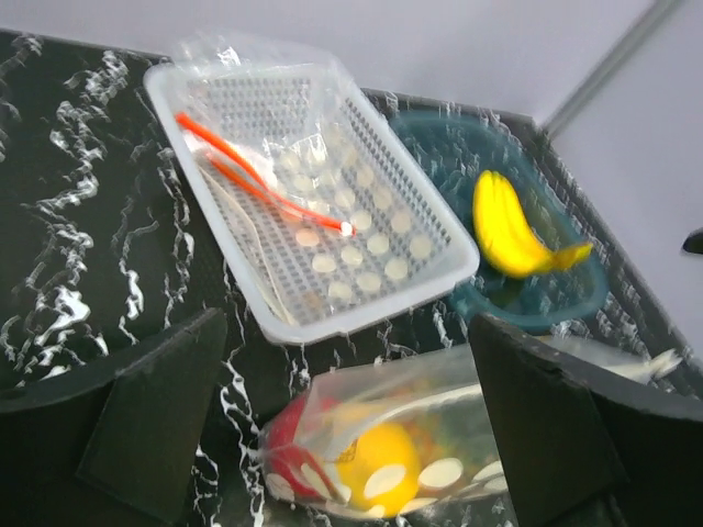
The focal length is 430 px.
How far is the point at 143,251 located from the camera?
446 mm

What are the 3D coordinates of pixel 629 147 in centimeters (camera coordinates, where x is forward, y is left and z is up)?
(83.4, -54.5, 23.6)

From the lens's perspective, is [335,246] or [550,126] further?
[550,126]

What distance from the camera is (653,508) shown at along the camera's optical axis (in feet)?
0.201

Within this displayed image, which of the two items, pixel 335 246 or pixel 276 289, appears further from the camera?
pixel 335 246

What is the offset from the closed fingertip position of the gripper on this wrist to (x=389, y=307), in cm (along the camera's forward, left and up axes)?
(24.3, -3.5, -1.8)

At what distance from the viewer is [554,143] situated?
0.979 meters

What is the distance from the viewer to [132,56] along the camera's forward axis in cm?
60.4

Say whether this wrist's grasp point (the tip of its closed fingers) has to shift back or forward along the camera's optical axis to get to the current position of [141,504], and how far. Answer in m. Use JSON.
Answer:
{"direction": "back", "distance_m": 0.057}

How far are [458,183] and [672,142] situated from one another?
1.374ft

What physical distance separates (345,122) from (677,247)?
644 mm

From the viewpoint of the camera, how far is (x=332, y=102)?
0.580m

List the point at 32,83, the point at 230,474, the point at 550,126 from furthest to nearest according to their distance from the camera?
the point at 550,126, the point at 32,83, the point at 230,474

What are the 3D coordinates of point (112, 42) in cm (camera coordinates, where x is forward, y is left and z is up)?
(59.9, 34.0, 31.9)

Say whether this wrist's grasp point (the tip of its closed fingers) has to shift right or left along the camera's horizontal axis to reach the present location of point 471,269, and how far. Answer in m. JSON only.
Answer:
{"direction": "right", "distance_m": 0.128}

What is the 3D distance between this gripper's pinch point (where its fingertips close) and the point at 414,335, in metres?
0.377

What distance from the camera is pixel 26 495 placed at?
63 mm

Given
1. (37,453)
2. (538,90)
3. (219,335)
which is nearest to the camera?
(37,453)

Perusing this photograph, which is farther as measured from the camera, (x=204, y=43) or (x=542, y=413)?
(x=204, y=43)

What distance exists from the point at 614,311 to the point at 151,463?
74.8cm

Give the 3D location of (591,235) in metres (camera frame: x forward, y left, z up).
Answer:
(0.782, -0.438, 0.059)

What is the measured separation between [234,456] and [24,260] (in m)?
0.268

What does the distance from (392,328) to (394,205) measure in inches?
6.02

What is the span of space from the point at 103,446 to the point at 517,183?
70.2cm

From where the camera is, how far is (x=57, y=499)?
6.8 centimetres

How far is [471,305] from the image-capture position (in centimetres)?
50.3

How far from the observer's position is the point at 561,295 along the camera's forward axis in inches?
25.70
